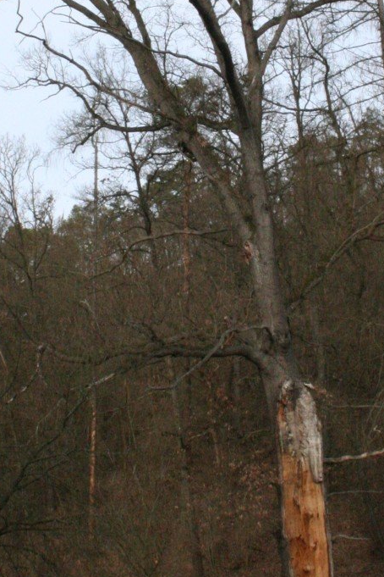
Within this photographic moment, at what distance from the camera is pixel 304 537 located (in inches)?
469

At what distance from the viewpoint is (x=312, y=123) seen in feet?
68.8

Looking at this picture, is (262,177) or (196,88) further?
(196,88)

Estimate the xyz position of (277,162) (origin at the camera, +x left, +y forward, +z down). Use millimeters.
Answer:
(-1500, 17231, -2207)

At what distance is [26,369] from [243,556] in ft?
31.3

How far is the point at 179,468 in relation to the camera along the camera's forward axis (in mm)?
20497

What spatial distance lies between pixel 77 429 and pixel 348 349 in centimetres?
812

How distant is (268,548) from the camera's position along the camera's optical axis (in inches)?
860

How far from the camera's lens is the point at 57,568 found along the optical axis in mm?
13269

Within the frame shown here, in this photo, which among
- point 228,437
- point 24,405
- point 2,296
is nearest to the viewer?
point 24,405

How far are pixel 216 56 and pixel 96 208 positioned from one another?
3.70 meters

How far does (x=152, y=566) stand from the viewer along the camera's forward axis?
9.84 m

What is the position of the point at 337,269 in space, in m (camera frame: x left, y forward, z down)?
(-3.04, 20.97, -0.43)

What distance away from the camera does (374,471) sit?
67.3 ft

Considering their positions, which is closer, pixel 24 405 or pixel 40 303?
pixel 24 405

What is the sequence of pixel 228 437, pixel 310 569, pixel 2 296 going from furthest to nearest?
pixel 228 437, pixel 2 296, pixel 310 569

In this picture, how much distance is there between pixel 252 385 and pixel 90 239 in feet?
18.2

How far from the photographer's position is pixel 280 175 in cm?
1846

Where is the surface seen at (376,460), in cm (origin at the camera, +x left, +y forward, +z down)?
(-366, 2027, 336)

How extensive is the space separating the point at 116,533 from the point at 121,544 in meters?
0.17

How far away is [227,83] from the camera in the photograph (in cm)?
1251

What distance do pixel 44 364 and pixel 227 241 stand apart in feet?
11.2

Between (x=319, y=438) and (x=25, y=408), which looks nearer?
(x=319, y=438)
